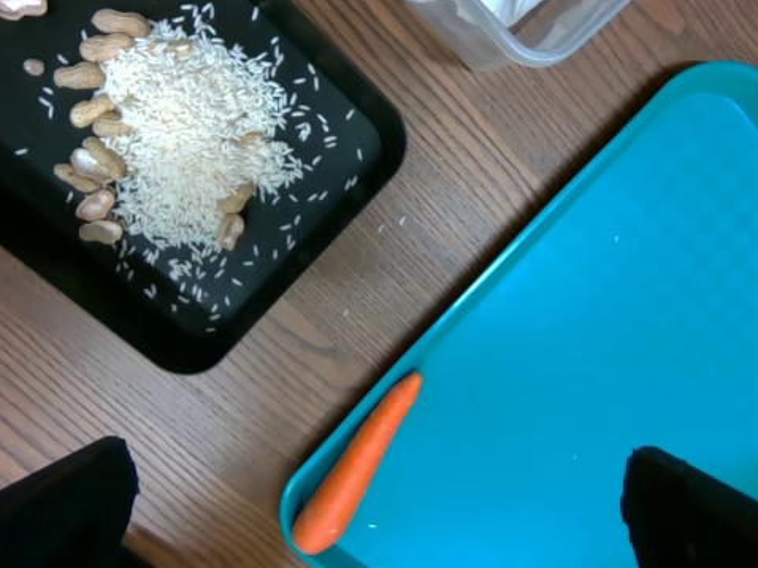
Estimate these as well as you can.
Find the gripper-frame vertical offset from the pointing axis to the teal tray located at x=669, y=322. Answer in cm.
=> down by 10.1 cm
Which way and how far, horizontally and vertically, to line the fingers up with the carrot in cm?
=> left by 3.3 cm; down by 19.8 cm
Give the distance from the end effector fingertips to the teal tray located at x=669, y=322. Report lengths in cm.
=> roughly 31.2 cm
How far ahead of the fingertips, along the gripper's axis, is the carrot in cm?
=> roughly 15.5 cm
